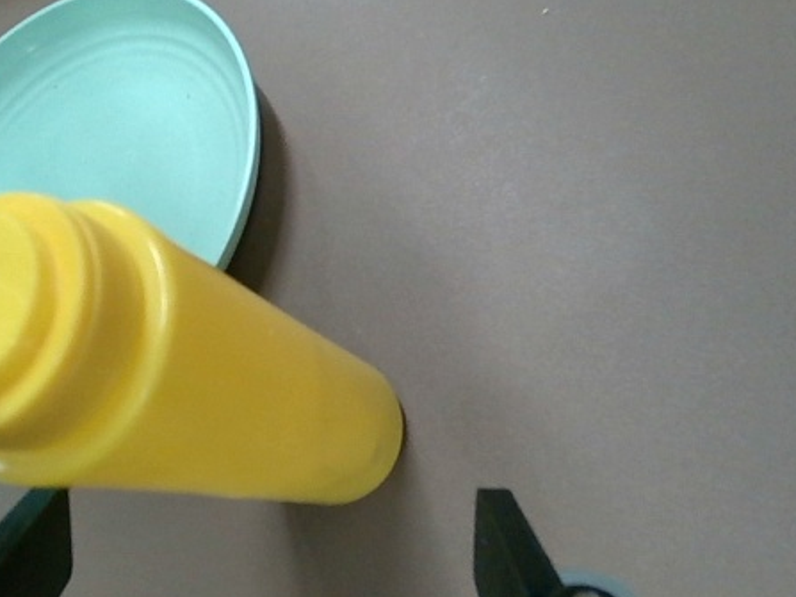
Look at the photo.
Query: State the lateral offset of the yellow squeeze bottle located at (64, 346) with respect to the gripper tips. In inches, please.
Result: 0.9 in left.
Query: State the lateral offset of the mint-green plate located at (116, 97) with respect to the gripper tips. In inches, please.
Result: 3.3 in left.
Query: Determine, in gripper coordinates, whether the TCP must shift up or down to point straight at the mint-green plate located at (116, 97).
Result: Up.
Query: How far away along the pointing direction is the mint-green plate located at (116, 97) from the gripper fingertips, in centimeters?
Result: 17.0 cm.
